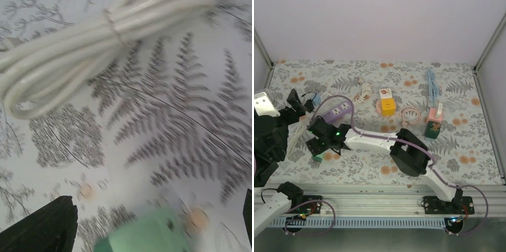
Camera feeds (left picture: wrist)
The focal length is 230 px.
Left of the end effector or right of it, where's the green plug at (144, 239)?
left

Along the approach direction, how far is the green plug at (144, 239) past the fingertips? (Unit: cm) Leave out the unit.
1.0

